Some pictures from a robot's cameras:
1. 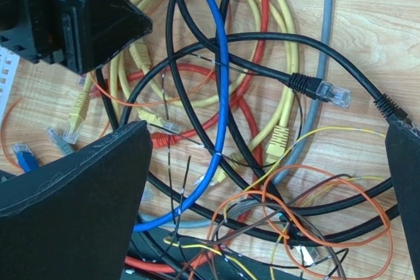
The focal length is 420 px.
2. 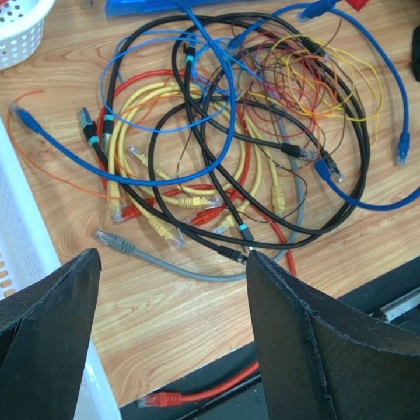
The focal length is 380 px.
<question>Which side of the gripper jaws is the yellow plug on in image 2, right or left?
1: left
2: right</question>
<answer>2</answer>
